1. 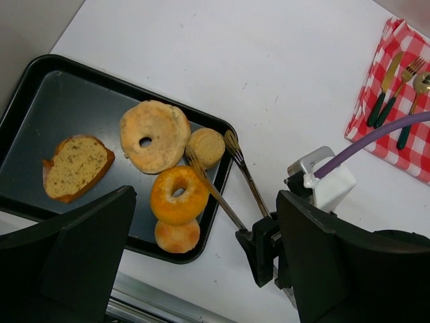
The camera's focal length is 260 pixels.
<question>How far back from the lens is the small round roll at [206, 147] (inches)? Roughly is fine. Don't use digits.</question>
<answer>Sixteen inches</answer>
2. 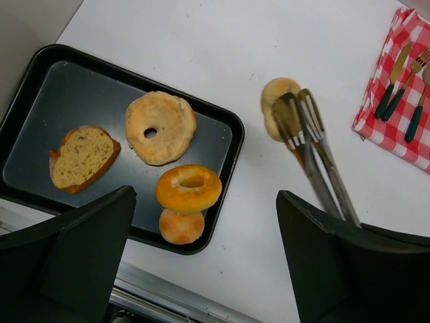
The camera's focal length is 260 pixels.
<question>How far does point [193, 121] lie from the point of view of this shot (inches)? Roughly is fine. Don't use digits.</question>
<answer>Fifteen inches</answer>
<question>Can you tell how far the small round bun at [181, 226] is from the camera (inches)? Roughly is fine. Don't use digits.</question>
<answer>Fifteen inches</answer>
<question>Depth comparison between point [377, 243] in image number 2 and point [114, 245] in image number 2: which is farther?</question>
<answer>Point [114, 245] in image number 2</answer>
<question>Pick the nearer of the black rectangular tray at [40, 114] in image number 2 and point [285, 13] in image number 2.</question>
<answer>The black rectangular tray at [40, 114] in image number 2</answer>
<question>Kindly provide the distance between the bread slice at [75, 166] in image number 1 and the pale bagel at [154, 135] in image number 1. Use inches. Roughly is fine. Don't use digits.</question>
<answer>Five inches</answer>
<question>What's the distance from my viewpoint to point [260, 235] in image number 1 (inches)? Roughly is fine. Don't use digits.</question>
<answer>Ten inches</answer>
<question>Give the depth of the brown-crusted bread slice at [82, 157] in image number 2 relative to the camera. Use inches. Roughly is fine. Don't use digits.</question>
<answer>Fifteen inches</answer>
